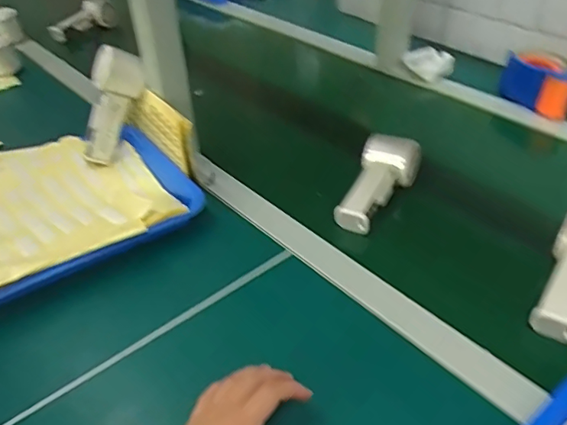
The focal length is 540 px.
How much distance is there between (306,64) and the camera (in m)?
1.586

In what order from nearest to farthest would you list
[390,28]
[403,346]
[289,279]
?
[289,279] < [403,346] < [390,28]

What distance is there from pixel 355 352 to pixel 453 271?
0.451m

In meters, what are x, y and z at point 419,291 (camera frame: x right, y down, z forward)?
(0.276, 0.162, 1.087)

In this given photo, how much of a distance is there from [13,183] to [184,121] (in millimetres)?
242

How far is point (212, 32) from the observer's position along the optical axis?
1461mm

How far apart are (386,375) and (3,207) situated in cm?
54.0

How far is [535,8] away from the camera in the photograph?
0.939 m

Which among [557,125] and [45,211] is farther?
[557,125]

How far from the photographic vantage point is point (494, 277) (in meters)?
1.022

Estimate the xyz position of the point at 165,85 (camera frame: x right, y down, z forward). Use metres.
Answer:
(-0.157, -0.167, 0.720)

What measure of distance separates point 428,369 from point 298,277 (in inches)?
8.76

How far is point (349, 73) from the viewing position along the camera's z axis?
1610mm

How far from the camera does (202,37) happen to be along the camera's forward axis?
57.56 inches

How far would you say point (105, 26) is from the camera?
121.4 centimetres

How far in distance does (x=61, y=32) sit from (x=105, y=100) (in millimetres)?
593

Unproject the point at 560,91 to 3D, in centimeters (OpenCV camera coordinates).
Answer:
(40.9, -17.7, 82.8)

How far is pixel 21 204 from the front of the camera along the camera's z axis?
2.254 ft

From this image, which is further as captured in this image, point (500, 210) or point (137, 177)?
point (500, 210)

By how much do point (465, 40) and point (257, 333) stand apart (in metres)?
0.712

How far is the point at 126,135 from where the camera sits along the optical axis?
2.522ft

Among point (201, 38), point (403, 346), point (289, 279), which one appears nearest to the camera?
point (289, 279)

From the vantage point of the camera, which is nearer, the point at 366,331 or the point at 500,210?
the point at 366,331
